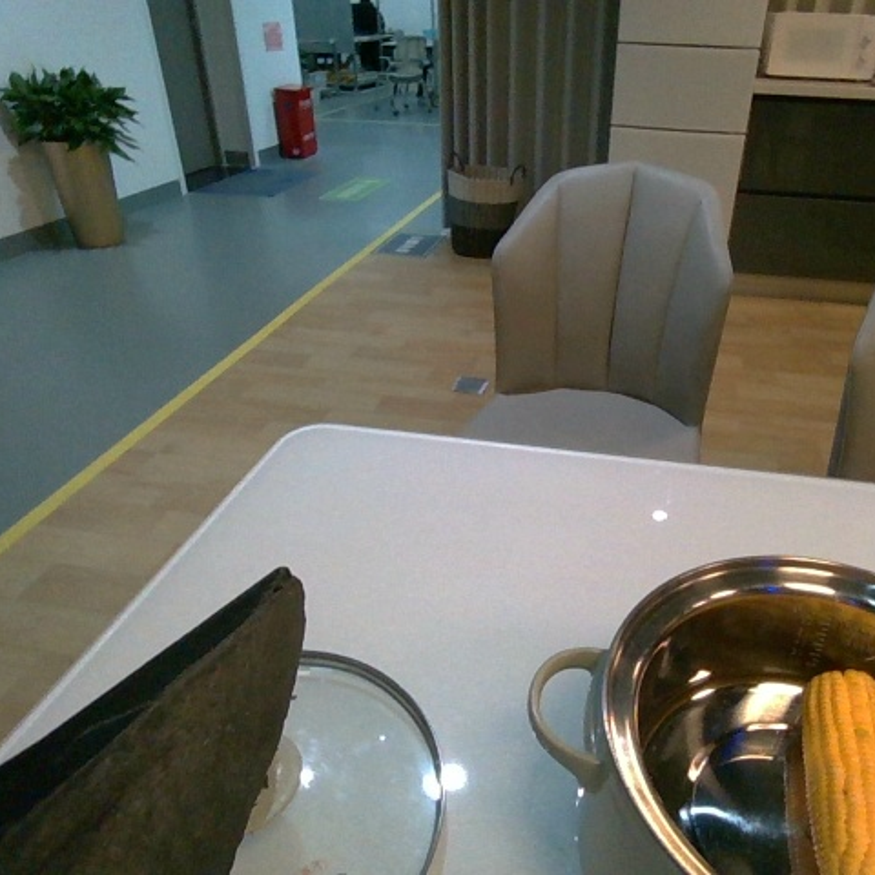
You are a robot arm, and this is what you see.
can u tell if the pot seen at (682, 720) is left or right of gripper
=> right
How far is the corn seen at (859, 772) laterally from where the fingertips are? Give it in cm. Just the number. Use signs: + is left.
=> -14.8
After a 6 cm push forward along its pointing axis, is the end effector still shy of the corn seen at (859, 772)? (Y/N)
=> Y
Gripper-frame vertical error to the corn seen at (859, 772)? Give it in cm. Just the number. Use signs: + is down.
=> 23.9
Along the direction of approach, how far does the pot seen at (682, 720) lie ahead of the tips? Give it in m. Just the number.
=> 0.212
